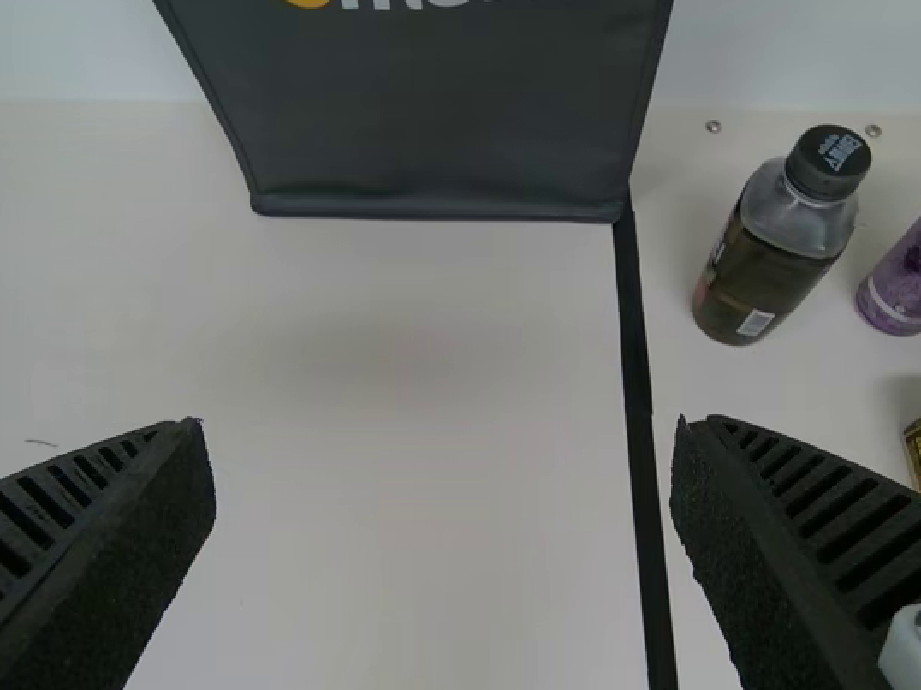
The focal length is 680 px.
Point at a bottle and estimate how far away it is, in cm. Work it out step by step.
Pixel: (791, 221)
Edge pixels: (733, 210), (834, 260)
Apparent size = √((834 - 733)² + (260 - 210)²) = 113 px
Physical size ≈ 6.5 cm
Distance from the camera = focal length · physical size / apparent size = 680 · 6.5 / 113 = 39.1 cm
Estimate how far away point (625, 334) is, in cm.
49.9
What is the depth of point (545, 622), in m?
0.413
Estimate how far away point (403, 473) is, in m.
0.452
